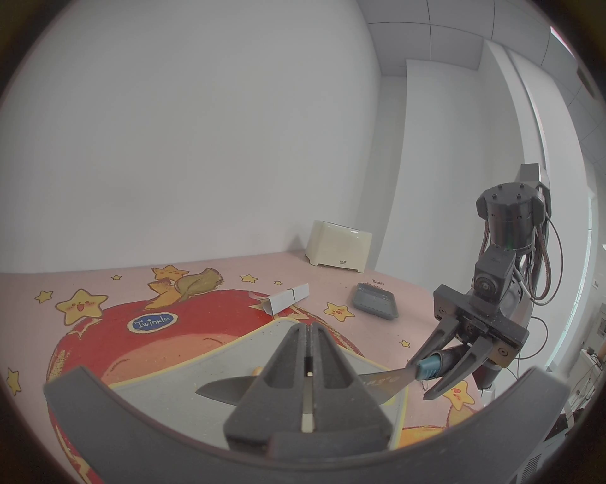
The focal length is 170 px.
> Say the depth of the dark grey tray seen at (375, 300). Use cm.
I'd say 36.1 centimeters.
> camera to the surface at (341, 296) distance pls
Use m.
That's 0.380 meters.
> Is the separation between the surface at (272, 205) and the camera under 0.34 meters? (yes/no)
no
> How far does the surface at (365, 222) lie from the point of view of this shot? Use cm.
The surface at (365, 222) sits about 147.0 centimeters away.
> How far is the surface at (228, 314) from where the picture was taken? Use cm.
The camera is 21.8 centimeters from the surface at (228, 314).
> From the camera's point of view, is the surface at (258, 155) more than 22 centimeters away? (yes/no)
yes
